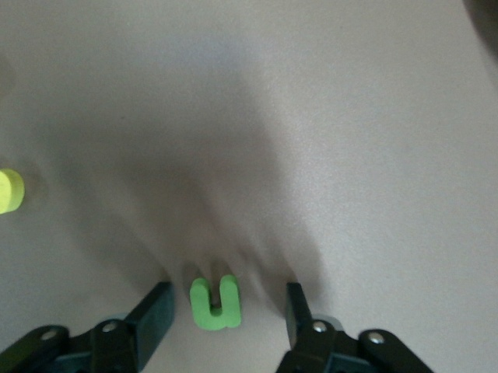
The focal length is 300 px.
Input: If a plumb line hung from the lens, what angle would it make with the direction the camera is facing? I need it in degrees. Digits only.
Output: 6
